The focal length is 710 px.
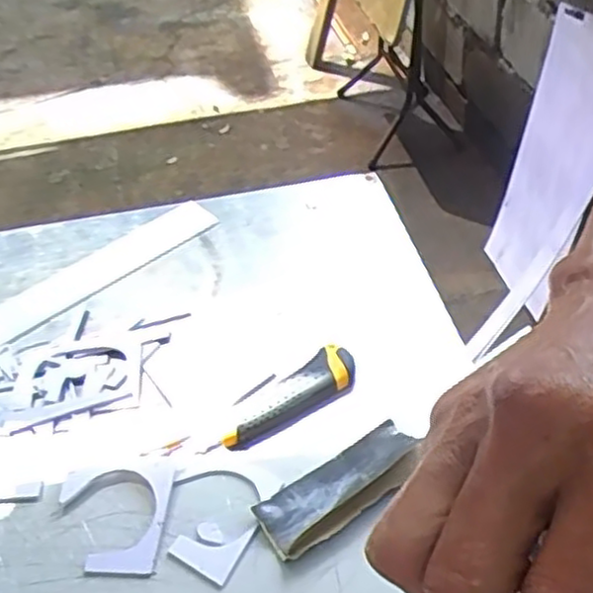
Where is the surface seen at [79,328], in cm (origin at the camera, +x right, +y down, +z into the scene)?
(-20.6, 3.1, 67.9)

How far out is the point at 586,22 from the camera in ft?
4.93

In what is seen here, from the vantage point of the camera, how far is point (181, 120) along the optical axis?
8.091 feet

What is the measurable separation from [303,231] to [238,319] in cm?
14.8

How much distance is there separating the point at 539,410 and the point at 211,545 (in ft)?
1.26

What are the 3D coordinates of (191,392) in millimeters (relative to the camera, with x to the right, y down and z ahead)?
(-93, 85, 625)

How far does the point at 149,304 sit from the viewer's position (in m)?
0.70

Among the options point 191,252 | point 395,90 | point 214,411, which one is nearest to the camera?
point 214,411

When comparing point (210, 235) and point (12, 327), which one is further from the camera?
point (210, 235)

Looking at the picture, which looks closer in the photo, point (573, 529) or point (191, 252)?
point (573, 529)

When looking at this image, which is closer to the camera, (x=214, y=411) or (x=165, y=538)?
(x=165, y=538)

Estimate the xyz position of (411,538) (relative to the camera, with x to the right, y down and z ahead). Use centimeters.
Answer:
(3.0, 6.3, 18.3)

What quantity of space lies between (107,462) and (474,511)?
0.44 metres

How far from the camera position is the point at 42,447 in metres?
0.59

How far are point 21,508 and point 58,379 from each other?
128mm

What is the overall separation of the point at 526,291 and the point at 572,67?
1.614ft

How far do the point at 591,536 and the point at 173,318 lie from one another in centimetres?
55.5

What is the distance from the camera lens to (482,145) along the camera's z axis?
1.99 metres

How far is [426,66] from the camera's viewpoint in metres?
2.38

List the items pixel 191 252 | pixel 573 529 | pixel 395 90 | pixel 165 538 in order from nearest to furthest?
1. pixel 573 529
2. pixel 165 538
3. pixel 191 252
4. pixel 395 90

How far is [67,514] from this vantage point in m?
0.53

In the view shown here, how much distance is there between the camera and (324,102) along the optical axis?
255.0cm

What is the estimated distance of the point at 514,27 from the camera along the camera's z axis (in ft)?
6.18
